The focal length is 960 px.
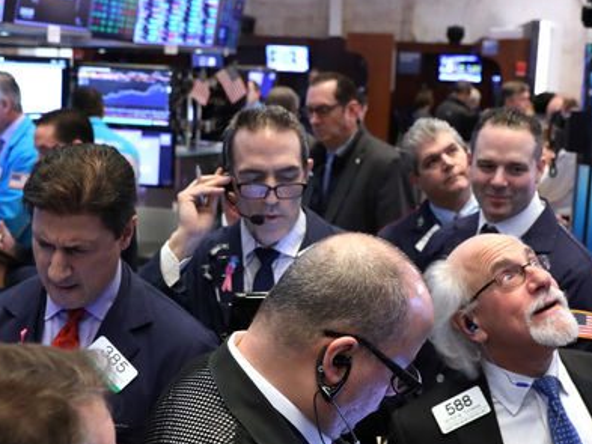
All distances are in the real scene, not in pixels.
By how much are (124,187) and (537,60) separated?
41.0ft

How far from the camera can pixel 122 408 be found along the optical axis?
2.13 m

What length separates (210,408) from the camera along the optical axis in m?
1.53

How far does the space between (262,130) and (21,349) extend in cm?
196

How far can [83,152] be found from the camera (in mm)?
2280

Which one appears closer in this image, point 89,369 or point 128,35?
point 89,369

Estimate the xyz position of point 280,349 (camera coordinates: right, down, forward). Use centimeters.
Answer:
(-2, 21, 158)

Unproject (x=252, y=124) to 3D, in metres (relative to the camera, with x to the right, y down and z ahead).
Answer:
(-0.14, -0.31, 3.05)

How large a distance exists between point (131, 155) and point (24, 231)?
1182mm

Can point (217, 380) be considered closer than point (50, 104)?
Yes

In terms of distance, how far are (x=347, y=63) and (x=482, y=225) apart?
39.8 ft

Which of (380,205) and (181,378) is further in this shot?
(380,205)

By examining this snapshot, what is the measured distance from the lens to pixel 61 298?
2.27 meters

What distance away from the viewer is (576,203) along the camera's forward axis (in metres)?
5.49

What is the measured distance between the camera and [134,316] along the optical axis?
2245 mm

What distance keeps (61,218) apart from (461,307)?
102 centimetres

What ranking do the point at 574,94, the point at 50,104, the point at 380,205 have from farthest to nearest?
1. the point at 574,94
2. the point at 50,104
3. the point at 380,205

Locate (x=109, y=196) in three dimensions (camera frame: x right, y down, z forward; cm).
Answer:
(-44, -6, 224)

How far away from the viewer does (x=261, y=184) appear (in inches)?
117

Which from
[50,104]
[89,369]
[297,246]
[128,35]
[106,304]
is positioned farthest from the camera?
[128,35]

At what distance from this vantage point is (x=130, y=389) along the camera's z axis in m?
2.15

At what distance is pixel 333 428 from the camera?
1.61 m

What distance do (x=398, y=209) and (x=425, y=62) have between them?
1150 centimetres
